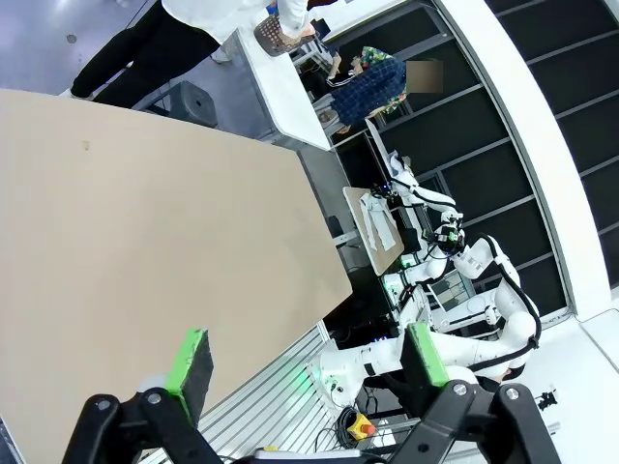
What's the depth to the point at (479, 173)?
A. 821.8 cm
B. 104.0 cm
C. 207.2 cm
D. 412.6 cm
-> D
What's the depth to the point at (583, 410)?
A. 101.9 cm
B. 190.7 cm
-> B
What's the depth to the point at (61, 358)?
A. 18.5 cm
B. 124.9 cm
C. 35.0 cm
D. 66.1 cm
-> C
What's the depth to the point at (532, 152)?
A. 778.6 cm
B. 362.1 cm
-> B
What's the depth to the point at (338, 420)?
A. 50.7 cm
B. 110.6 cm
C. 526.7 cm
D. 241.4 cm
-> B
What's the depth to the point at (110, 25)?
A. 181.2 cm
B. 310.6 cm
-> A
